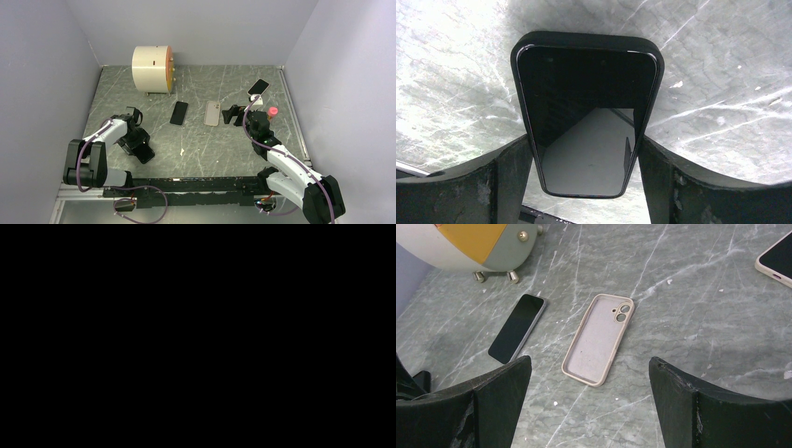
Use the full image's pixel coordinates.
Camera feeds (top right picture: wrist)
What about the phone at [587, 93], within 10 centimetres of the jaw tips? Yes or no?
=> yes
